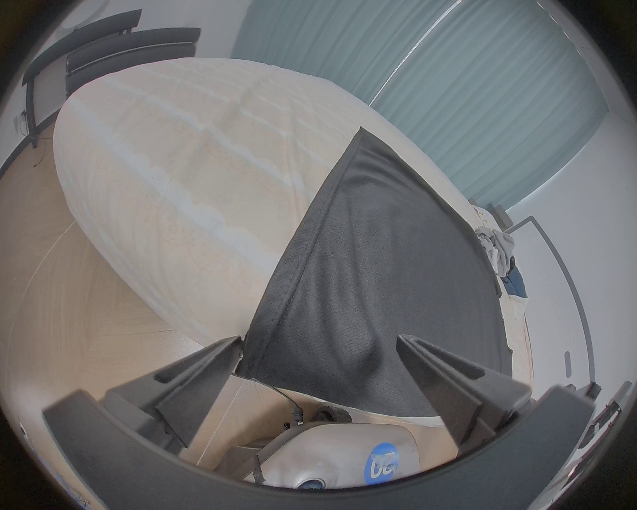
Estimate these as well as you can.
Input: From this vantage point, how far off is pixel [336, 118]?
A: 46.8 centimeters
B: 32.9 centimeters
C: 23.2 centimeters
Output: B
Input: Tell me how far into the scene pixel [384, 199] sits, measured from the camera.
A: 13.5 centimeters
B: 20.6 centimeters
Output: B
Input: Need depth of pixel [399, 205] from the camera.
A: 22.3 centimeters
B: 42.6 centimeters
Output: A
